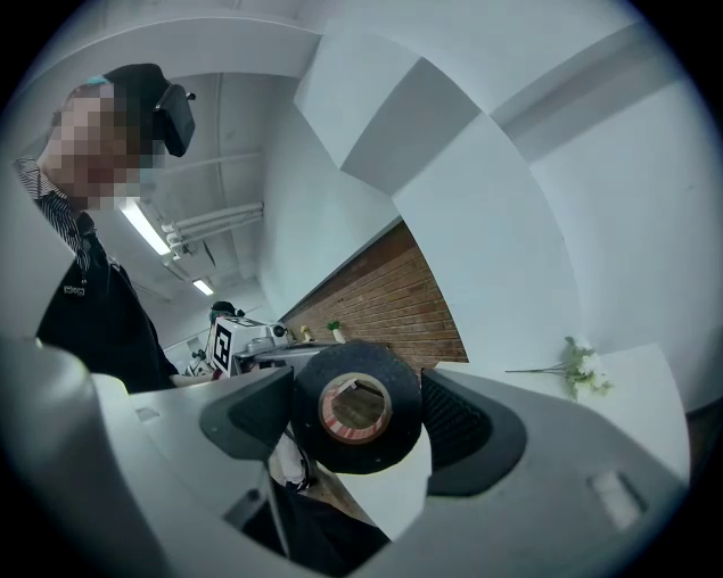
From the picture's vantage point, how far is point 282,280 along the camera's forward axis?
2.407 meters

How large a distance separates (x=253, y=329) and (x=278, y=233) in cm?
195.8

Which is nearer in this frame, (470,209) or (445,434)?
(445,434)

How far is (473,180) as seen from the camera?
36.9 cm

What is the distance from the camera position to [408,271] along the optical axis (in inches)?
35.54

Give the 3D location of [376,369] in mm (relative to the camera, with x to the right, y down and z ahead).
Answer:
(8, 41, 84)

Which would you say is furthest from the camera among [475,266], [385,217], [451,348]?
[451,348]

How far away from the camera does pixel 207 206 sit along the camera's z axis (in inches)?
72.14

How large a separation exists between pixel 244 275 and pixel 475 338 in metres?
5.502

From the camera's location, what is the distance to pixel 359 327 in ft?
5.046

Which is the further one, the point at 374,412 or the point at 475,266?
the point at 374,412

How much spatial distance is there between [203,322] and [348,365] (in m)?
6.003

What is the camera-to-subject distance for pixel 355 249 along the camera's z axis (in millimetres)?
947

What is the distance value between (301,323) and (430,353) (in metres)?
2.739

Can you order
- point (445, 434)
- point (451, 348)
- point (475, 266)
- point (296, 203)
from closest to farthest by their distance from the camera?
point (445, 434) < point (475, 266) < point (451, 348) < point (296, 203)

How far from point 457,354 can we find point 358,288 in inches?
32.04

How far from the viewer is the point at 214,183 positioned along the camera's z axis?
1578mm

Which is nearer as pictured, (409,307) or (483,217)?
(483,217)

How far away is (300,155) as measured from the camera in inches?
38.29

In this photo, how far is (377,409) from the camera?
1653mm

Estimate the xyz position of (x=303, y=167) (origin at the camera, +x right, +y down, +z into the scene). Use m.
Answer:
(-0.399, -0.837, 1.003)

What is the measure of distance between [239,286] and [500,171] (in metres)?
5.920

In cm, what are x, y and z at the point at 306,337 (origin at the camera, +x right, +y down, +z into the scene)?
(-97.4, 86.8, 293.3)
